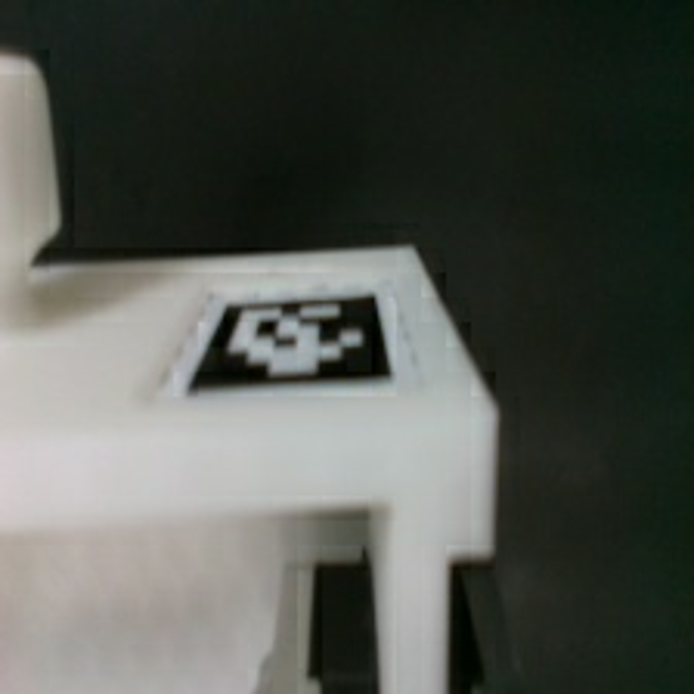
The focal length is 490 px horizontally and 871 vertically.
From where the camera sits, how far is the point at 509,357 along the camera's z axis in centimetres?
15.3

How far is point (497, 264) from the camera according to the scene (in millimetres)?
147

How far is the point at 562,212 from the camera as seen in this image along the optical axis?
0.15 m

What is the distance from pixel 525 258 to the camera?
0.15 metres
